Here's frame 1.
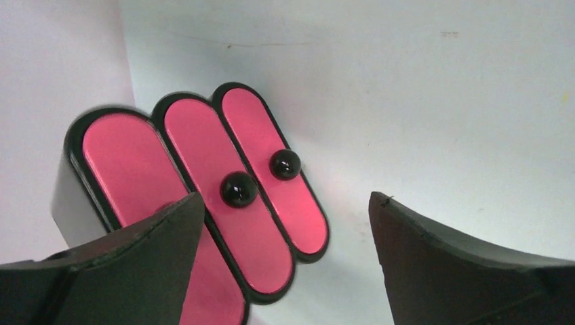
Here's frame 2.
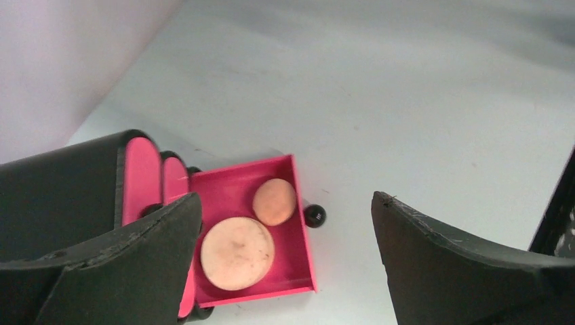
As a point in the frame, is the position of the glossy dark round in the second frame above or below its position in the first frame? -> below
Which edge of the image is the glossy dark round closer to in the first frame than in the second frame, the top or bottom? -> top
